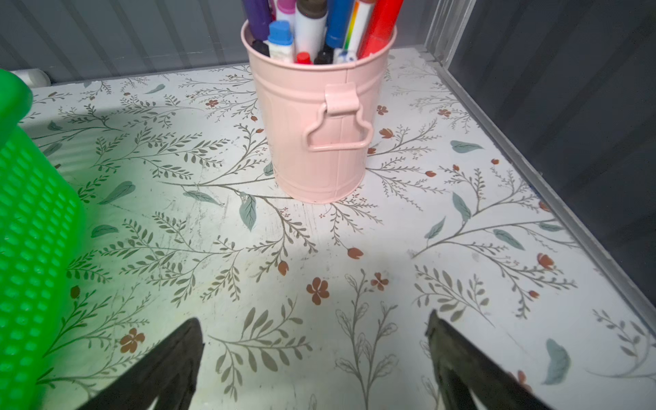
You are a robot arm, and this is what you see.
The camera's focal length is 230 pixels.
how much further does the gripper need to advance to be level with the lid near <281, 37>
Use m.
0.085 m
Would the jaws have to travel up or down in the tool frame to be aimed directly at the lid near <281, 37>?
up
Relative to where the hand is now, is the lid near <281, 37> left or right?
left
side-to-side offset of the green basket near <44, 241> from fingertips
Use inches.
left 7.9 in
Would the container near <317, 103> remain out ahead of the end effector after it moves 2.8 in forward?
yes
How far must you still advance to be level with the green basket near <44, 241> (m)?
0.074 m
